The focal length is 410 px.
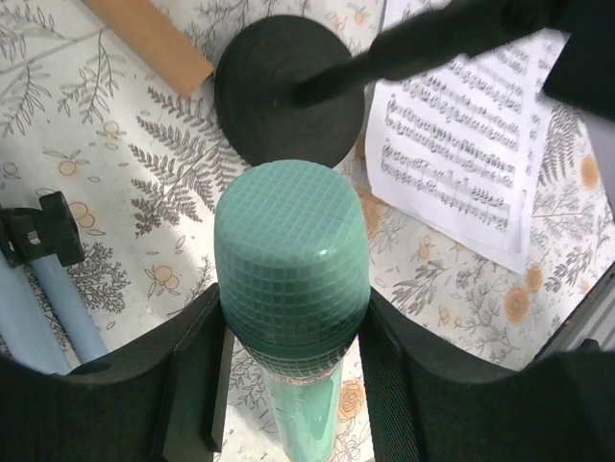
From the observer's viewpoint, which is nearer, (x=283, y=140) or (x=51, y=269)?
(x=51, y=269)

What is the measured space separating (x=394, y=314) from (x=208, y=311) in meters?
0.050

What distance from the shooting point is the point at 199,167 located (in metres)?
0.264

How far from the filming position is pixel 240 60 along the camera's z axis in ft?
0.886

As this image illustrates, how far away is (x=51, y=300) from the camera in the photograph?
0.677ft

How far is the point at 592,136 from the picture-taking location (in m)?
0.564

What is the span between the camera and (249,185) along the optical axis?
103 mm

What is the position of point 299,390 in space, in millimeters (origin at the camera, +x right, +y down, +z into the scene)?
(-3, 56, 145)

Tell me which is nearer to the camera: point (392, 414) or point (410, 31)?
point (392, 414)

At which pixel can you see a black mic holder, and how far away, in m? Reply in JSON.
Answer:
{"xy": [276, 91], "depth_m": 0.280}

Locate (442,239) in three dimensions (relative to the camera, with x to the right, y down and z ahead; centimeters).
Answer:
(12.2, 0.7, 37.5)

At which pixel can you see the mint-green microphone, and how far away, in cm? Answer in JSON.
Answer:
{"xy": [291, 240], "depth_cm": 9.2}

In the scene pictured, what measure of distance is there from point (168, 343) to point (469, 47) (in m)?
0.152

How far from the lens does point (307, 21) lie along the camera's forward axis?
29.3cm

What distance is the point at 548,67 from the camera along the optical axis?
18.49 inches

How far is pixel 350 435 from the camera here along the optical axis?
314mm

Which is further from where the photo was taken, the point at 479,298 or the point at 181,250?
the point at 479,298

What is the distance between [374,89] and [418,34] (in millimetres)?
161

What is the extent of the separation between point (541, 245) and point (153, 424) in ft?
1.578
